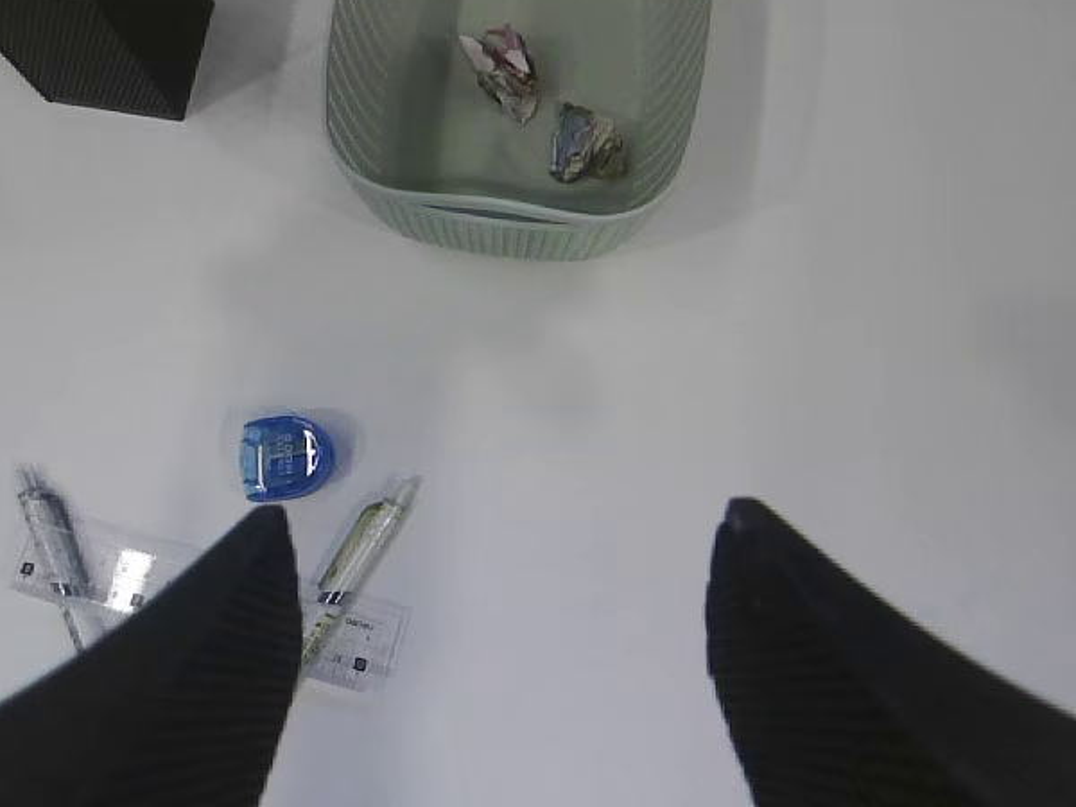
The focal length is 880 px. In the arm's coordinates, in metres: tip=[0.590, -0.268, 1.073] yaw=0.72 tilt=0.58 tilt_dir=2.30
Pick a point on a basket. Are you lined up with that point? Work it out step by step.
Basket: at (612, 18)
Where the gripper would land: (491, 495)
Gap right in the picture ≈ 0.066 m
Gap up in the picture ≈ 0.247 m
Picture right, in the arm's axes = (cos(yaw), sin(yaw)) = (cos(0.72), sin(0.72)) = (0.752, 0.659)
Picture up, in the arm's axes = (-sin(yaw), cos(yaw)) = (-0.659, 0.752)
Move = gap right × picture right + gap up × picture up = 0.066 × (0.752, 0.659) + 0.247 × (-0.659, 0.752) = (-0.113, 0.229) m
Target = tip + move = (0.590, -0.268) + (-0.113, 0.229) = (0.477, -0.039) m
Length of the move = √((-0.113)² + 0.229²) = 0.255 m
Lined up (within 0.02 m)? 0.255 ≥ 0.02, so no
